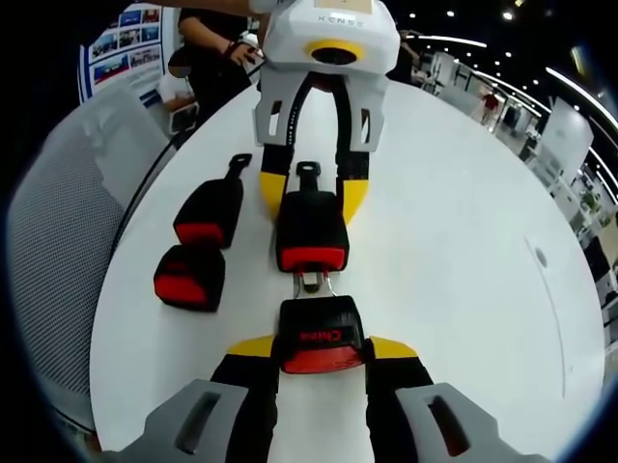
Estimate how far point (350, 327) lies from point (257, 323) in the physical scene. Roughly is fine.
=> 0.07 metres.
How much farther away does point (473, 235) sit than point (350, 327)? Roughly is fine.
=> 0.09 metres.
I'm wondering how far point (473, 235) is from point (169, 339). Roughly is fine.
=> 0.33 metres.
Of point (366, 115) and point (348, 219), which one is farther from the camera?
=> Point (348, 219).
